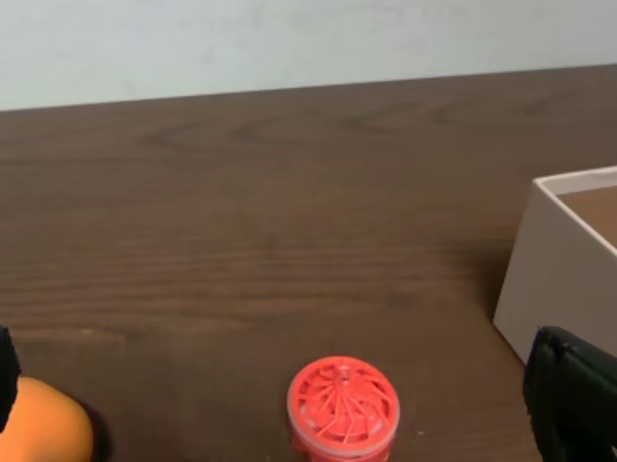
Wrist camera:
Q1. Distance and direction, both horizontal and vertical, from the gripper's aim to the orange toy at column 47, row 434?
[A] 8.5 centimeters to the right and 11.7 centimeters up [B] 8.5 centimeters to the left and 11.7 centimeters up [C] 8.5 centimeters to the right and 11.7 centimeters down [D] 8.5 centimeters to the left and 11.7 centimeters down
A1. D

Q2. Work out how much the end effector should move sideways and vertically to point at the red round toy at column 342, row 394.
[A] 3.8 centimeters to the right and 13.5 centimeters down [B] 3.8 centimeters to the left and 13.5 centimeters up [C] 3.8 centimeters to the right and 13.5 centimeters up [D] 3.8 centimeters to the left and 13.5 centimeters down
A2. A

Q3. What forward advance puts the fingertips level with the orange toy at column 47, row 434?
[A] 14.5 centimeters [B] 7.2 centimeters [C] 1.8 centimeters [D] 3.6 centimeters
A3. B

